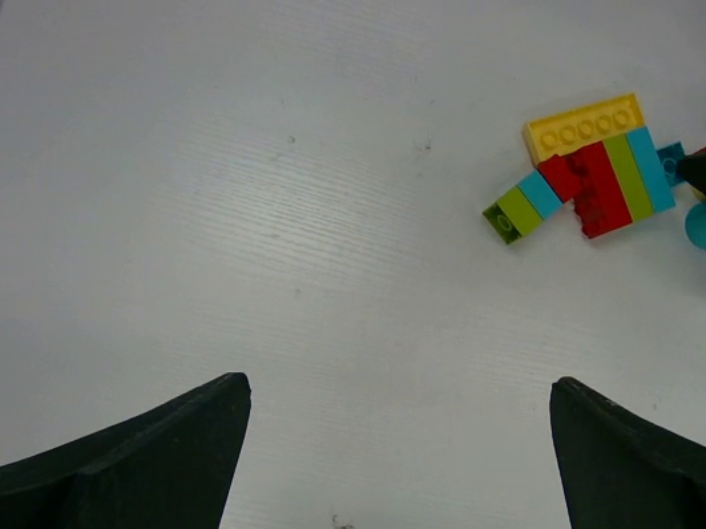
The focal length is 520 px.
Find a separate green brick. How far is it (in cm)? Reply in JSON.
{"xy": [620, 152], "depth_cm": 36.7}
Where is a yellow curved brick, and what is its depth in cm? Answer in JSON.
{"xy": [563, 133], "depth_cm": 37.8}
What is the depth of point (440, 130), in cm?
37.8
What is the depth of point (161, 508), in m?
0.100
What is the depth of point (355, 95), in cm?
36.7
